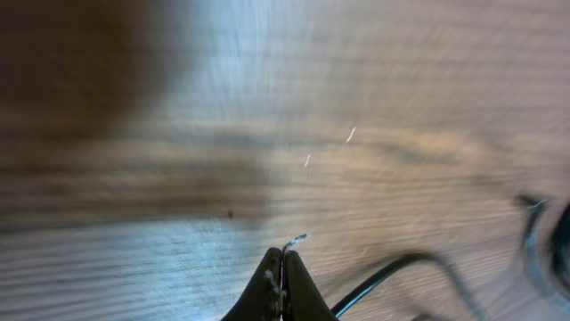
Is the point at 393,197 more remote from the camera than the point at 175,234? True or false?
true
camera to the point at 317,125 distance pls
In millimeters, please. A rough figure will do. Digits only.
103
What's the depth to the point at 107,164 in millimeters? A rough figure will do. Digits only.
80
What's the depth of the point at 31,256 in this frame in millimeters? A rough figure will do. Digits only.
81
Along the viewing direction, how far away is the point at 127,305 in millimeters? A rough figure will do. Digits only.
100
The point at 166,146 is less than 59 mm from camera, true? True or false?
false
